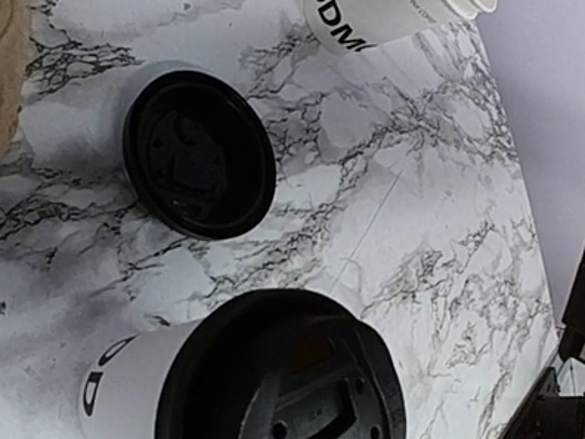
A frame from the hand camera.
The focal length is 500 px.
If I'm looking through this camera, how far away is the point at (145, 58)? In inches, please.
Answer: about 10.0 in
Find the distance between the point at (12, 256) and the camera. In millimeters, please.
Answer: about 188 mm
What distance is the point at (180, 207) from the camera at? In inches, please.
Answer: about 9.6 in
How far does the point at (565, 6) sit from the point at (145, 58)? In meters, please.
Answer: about 0.645 m
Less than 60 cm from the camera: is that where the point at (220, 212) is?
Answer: yep
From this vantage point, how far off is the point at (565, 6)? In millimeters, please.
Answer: about 619 mm
